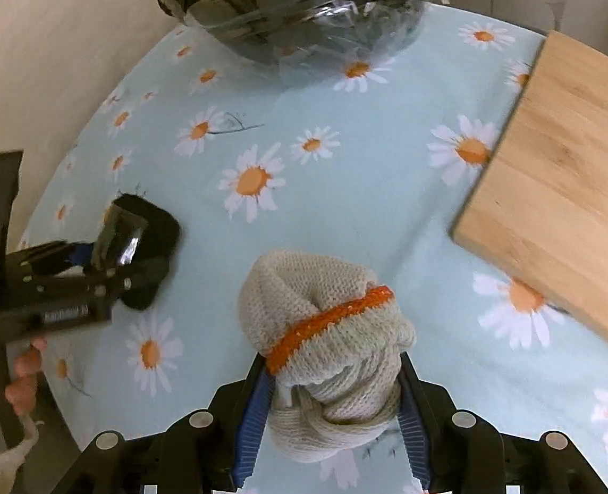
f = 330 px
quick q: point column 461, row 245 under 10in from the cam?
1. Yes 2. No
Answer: 1. Yes
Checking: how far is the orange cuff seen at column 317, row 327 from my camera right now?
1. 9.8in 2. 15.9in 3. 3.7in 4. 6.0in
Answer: 3. 3.7in
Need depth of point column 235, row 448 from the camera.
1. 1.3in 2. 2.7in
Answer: 2. 2.7in
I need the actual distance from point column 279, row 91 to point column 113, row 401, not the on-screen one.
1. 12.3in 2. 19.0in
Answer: 1. 12.3in
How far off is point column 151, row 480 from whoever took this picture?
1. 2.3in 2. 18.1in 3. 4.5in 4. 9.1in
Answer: 1. 2.3in
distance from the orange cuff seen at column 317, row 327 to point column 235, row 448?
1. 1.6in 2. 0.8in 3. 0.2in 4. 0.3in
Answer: 1. 1.6in
